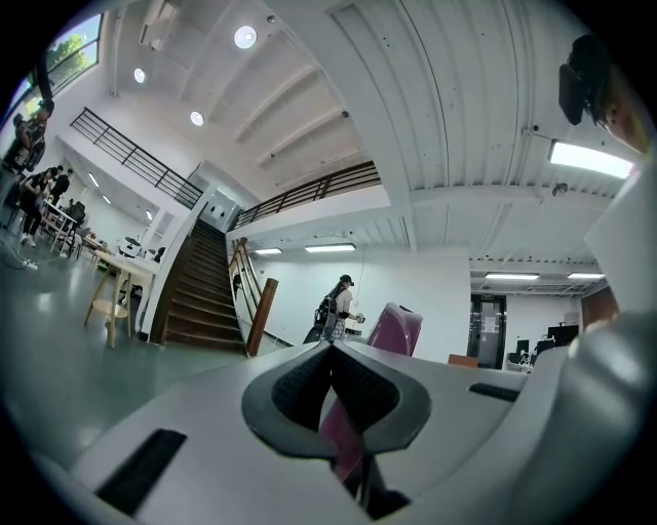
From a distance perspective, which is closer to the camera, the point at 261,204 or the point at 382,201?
the point at 382,201

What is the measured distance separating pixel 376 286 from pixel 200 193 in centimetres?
637.5

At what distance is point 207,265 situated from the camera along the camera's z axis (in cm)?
305.5

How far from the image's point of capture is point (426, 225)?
7.132 ft

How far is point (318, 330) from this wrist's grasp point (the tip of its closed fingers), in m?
2.023

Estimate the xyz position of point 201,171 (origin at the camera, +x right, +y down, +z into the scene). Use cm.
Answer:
(-519.8, -387.3, 477.8)

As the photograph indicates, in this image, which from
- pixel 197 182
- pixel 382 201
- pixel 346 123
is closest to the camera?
pixel 382 201

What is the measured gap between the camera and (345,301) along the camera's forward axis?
6.869 feet

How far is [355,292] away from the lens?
9.800ft

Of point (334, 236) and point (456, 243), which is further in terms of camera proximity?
point (334, 236)

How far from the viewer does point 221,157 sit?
185.61 inches

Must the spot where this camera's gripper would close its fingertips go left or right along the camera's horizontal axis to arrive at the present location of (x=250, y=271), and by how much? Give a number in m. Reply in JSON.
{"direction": "left", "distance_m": 1.585}

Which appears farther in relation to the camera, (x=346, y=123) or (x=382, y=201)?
(x=346, y=123)

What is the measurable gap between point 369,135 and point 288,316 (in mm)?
3733

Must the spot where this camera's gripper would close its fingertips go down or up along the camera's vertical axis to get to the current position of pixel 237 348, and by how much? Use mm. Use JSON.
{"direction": "down", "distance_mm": 1239}

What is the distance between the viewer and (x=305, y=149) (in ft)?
15.784

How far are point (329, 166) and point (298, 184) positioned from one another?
1800 mm

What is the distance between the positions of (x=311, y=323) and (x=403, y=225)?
8.713 ft

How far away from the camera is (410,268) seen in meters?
2.604

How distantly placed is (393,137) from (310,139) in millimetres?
4765

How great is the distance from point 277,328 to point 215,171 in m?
6.503

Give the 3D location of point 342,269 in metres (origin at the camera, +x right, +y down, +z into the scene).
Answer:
(0.318, 0.087, 3.369)

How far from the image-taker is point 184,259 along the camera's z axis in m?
1.407

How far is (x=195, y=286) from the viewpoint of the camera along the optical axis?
7.514 feet

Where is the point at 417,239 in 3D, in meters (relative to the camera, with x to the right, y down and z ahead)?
(1.628, -0.471, 2.578)

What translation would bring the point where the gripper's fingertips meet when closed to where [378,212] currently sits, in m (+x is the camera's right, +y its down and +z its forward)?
(0.655, -0.745, 1.817)

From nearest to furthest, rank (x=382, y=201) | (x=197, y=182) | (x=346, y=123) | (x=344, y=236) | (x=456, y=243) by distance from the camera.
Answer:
(x=382, y=201), (x=456, y=243), (x=344, y=236), (x=346, y=123), (x=197, y=182)
